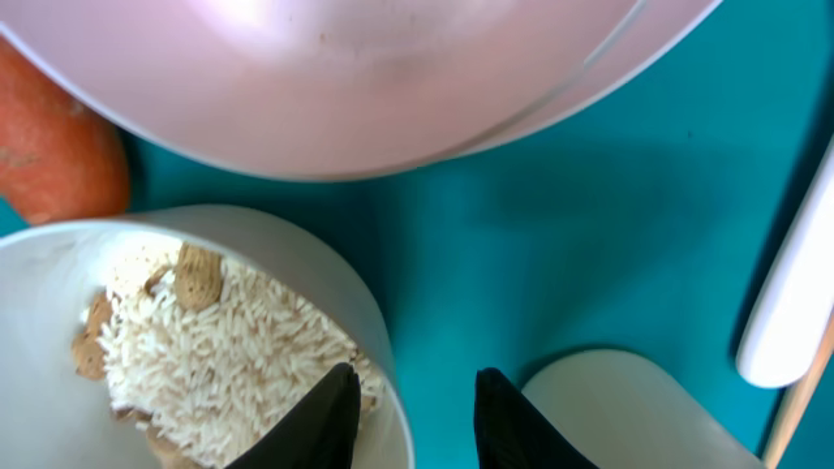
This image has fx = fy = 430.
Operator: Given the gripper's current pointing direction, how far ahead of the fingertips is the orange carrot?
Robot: 25 millimetres
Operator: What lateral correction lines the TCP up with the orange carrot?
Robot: 84 millimetres left
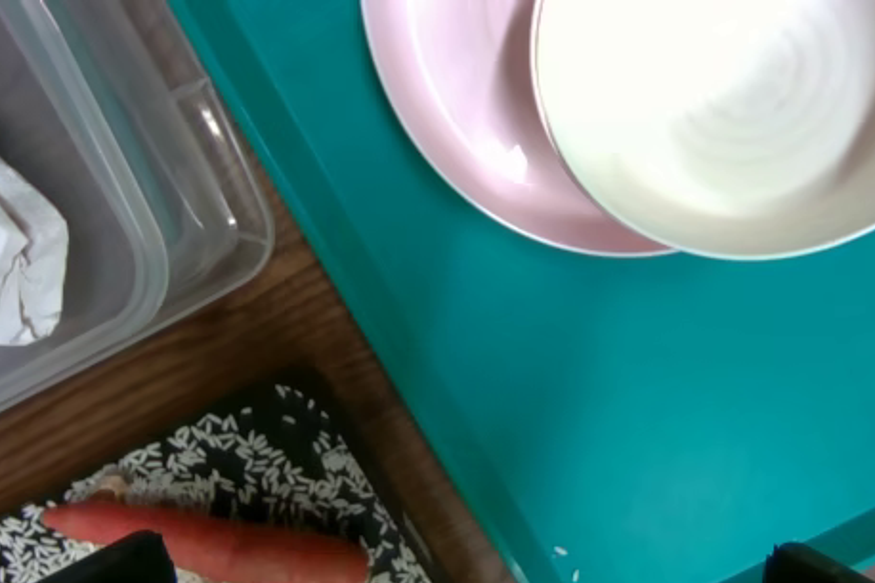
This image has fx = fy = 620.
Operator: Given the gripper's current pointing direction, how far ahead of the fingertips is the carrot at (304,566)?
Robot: 111 millimetres
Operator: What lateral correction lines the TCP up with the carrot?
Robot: 65 millimetres left
